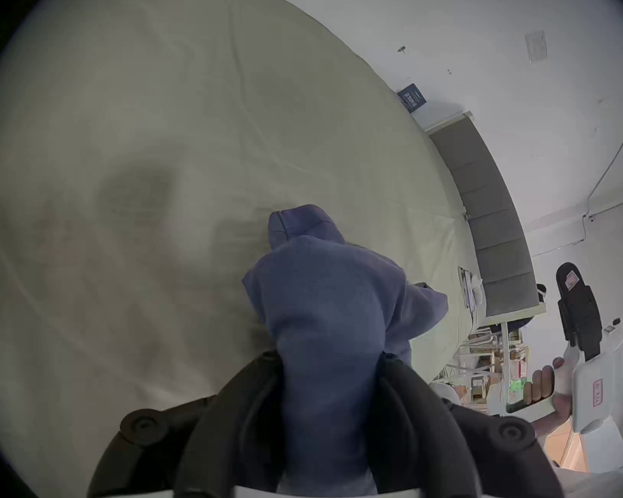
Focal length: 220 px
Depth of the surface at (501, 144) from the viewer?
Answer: It's roughly 45.8 in from the lens.
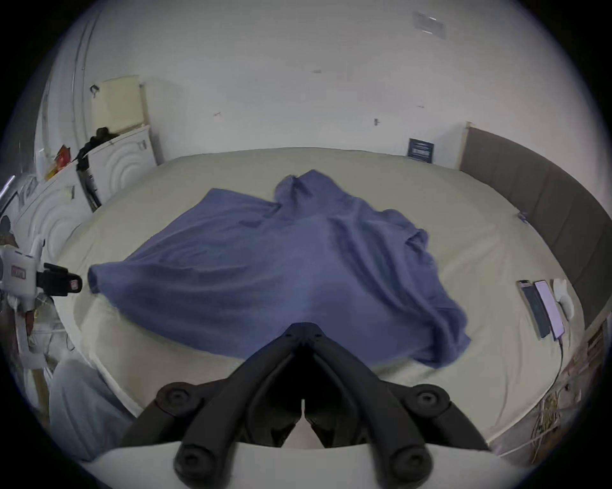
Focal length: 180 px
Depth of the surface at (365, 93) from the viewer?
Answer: It's roughly 28.7 in from the lens.
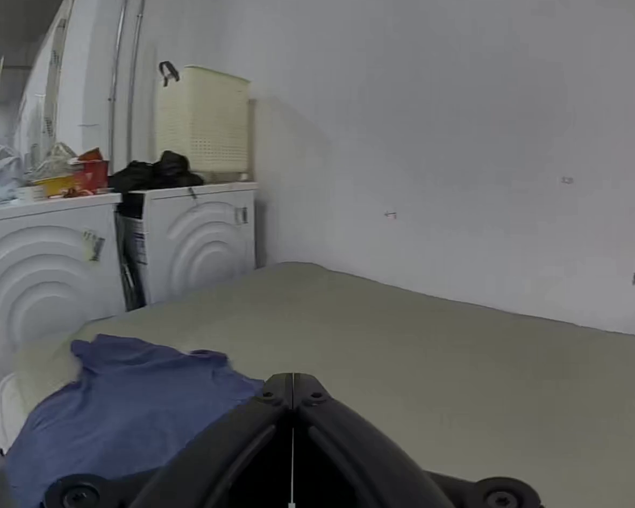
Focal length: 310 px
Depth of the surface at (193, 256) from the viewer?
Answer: It's roughly 42.5 in from the lens.
